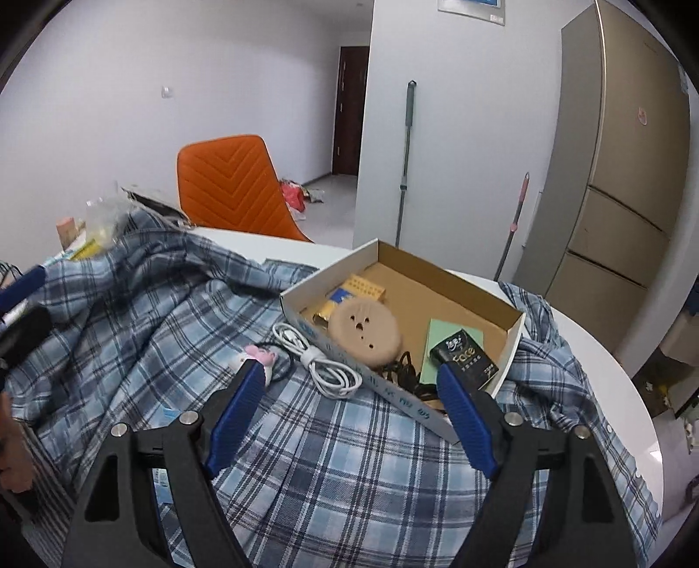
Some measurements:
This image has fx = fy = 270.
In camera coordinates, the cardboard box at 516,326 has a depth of 28.4 centimetres.
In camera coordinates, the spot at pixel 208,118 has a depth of 153.5 centimetres.
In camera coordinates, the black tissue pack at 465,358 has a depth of 24.7 centimetres.
